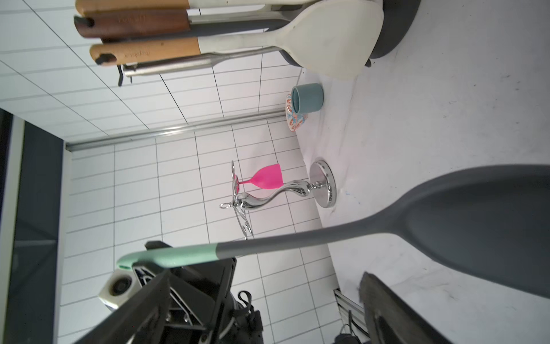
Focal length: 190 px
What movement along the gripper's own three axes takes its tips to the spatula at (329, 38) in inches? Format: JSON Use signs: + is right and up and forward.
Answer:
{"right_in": 3.2, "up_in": 4.8, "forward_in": 9.4}
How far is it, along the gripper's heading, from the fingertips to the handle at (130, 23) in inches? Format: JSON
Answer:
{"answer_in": 7.8}
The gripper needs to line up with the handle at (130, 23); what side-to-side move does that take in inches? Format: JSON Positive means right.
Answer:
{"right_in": -6.1}
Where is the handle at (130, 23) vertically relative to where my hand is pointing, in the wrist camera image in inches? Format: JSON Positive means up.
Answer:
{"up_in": 5.2}
